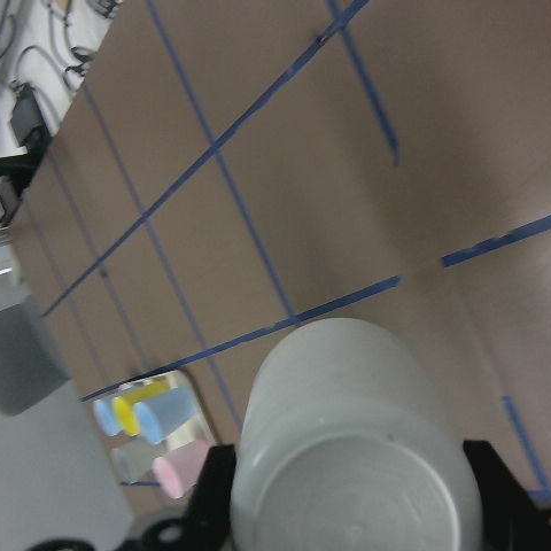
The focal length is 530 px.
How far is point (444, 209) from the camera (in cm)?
47.0
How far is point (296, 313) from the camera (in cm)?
66.2
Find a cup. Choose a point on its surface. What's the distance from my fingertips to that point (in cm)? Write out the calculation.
Where the fingertips would meet: at (348, 471), depth ≈ 16.0 cm
Cup: at (164, 412), depth ≈ 87.1 cm
Ahead = object depth - fingertip depth = 87.1 - 16.0 = 71.1 cm
Right of the fingertips ≈ -25.4 cm
Down from the fingertips ≈ 17.1 cm
Distance = √(ahead² + right² + down²) = √(71.1² + (-25.4)² + 17.1²) = 77.4 cm
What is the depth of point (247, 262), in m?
0.696
